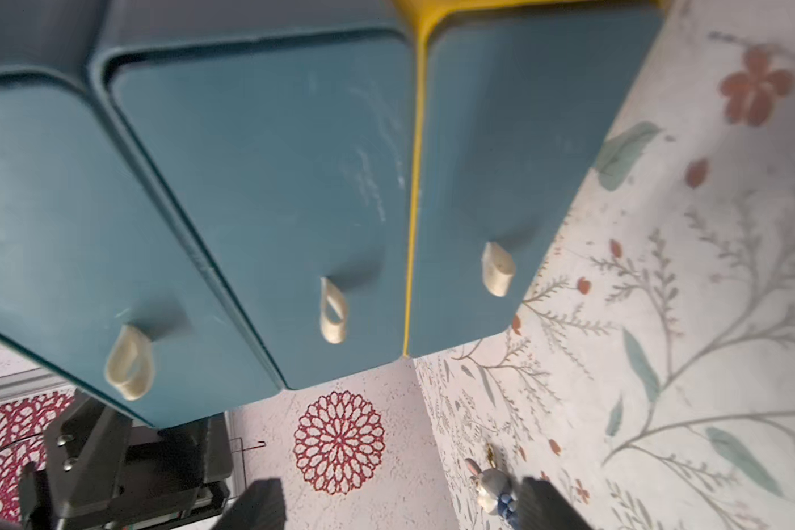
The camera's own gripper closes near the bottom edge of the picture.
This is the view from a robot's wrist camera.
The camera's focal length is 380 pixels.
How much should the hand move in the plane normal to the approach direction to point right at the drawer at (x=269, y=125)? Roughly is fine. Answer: Left 3 cm, up 8 cm
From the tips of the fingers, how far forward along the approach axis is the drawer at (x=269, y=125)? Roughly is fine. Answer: Approx. 4 cm
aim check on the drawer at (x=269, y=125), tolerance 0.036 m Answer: No
